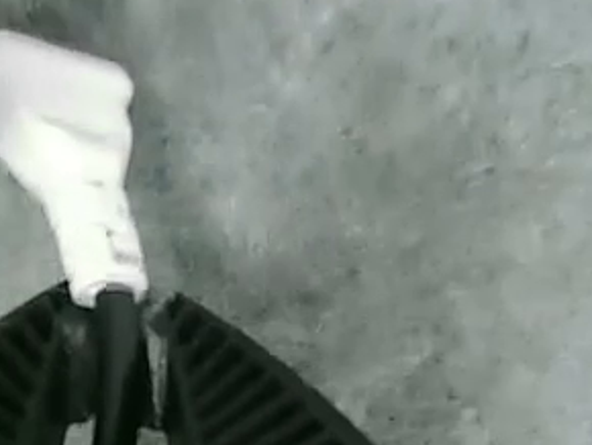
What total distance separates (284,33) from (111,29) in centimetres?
3.1

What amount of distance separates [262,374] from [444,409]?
8.4cm

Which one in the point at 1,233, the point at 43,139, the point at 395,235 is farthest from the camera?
the point at 395,235

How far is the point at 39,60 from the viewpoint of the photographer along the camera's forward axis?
0.127 meters

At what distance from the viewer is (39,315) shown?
0.115 metres

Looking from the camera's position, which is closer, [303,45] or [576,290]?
[303,45]

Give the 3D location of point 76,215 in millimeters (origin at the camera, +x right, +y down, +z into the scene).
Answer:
(-29, -1, 122)

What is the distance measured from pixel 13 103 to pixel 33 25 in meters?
0.025

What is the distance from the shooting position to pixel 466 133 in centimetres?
18.1

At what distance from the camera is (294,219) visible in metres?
0.169

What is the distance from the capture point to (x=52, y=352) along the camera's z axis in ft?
0.362

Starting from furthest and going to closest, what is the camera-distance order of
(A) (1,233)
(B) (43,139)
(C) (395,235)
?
(C) (395,235)
(A) (1,233)
(B) (43,139)

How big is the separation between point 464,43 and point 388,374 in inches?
2.52

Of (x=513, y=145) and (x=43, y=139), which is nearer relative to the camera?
(x=43, y=139)

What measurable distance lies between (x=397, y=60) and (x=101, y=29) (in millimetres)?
56

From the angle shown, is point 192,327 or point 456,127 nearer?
point 192,327

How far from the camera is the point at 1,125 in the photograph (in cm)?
12.6

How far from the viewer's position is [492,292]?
189 mm

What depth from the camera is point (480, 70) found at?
18.0cm

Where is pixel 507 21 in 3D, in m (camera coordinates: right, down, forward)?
(0.039, -0.038, 0.180)

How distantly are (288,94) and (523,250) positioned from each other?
0.059 meters

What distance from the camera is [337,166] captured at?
17.1 centimetres

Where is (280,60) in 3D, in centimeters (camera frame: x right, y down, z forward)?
(-0.3, -2.9, 16.3)
